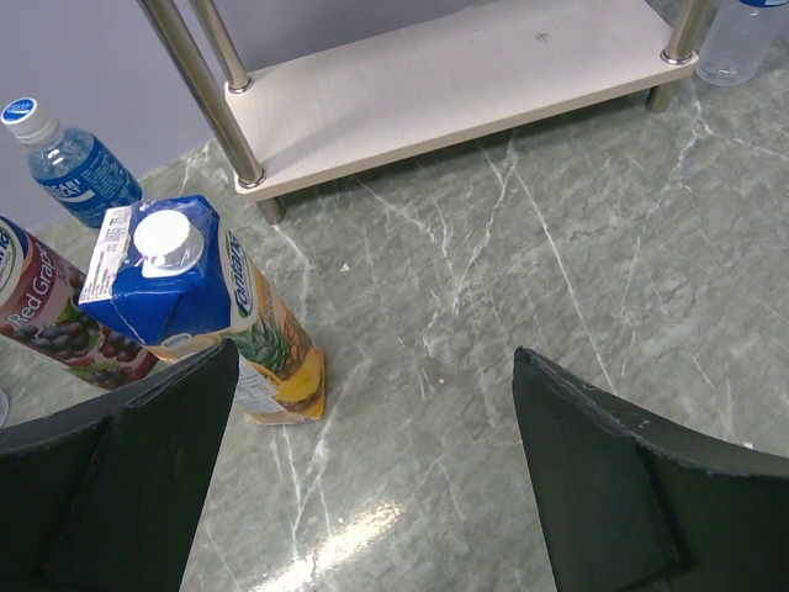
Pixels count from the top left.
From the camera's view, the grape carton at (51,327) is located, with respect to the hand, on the left.
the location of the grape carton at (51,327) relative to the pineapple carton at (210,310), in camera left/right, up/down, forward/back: 16.3 centimeters to the left, 1.6 centimeters down and 10.4 centimeters forward
